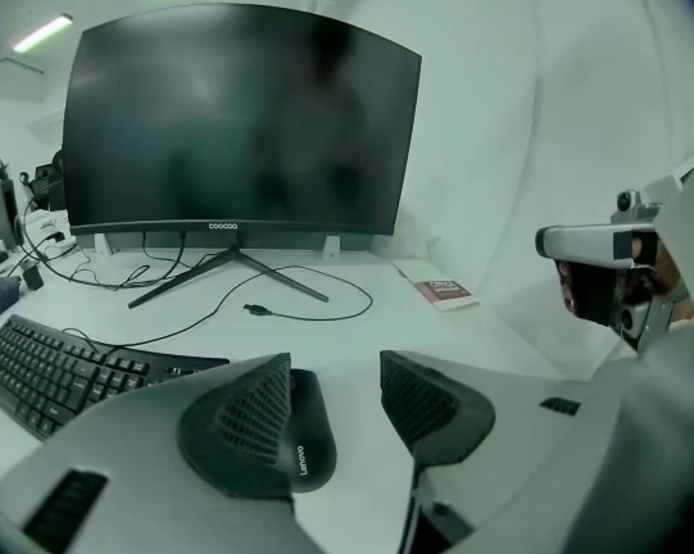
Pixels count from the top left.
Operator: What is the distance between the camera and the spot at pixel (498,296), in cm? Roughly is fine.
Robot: 39 cm.
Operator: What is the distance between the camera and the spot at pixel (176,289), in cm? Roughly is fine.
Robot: 26 cm.
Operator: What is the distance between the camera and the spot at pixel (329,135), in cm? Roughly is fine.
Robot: 24 cm.
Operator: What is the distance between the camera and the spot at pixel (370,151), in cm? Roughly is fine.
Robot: 28 cm.
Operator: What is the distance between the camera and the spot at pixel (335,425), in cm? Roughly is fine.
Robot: 17 cm.
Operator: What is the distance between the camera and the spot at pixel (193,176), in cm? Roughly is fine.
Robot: 20 cm.
